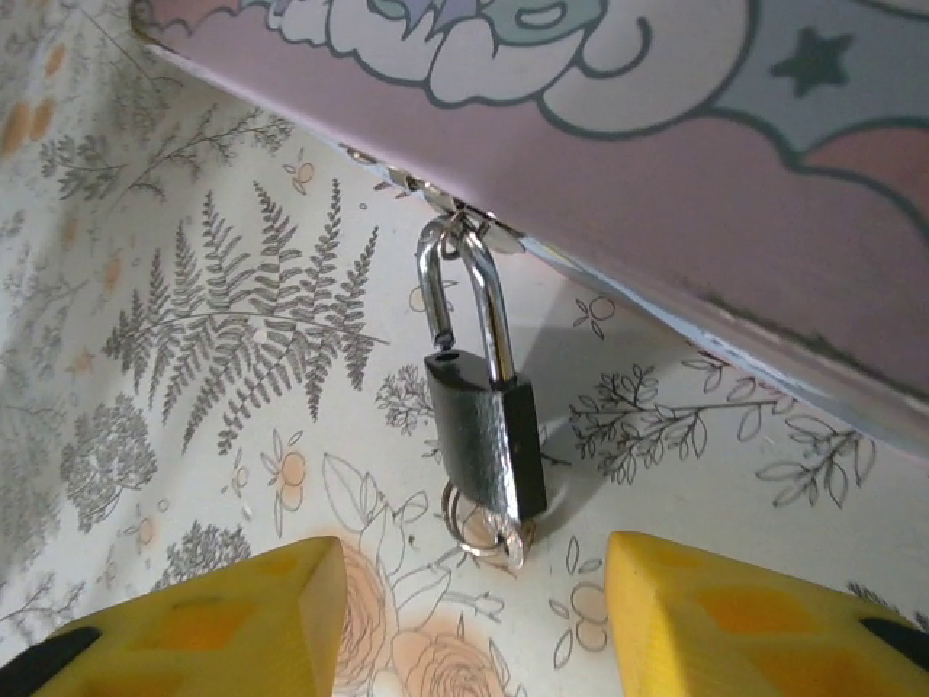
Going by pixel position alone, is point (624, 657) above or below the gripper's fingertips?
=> Point (624, 657) appears below the gripper's fingertips in the shot.
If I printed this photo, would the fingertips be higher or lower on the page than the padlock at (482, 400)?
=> In the photo, the fingertips appear lower than the padlock at (482, 400).
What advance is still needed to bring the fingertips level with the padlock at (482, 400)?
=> It's 0.9 inches.
